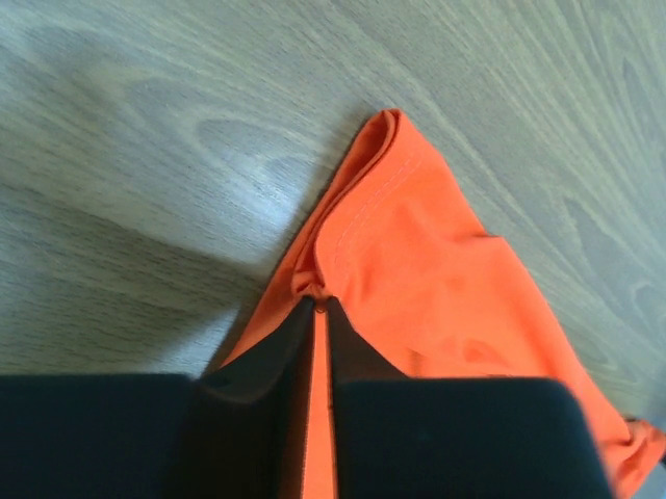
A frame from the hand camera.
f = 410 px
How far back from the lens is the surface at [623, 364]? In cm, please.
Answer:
around 41.7 centimeters
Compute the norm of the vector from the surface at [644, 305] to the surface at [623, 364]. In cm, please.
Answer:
around 6.6 centimeters
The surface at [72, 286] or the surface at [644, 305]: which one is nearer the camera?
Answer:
the surface at [72, 286]
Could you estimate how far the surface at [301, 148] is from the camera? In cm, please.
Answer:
around 14.8 centimeters
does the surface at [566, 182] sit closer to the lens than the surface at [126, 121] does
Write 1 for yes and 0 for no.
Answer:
0
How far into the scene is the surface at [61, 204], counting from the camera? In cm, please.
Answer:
around 11.2 centimeters
